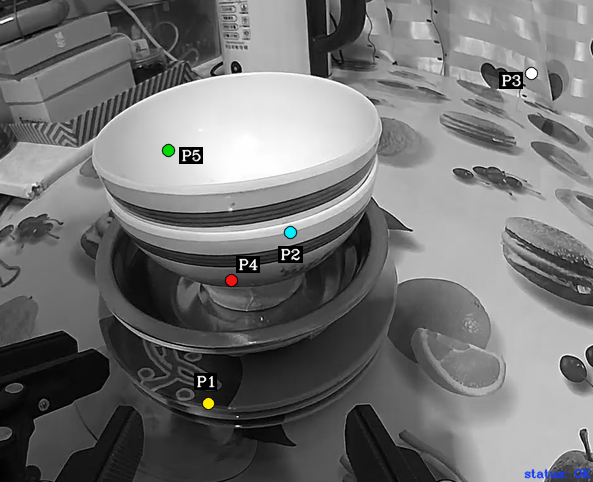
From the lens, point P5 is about 16.9 cm away.
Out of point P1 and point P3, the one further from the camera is point P3.
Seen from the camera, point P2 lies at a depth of 12.0 cm.
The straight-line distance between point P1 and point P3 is 64.2 cm.
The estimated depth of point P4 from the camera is 13.5 cm.
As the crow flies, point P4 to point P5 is 7.4 cm.
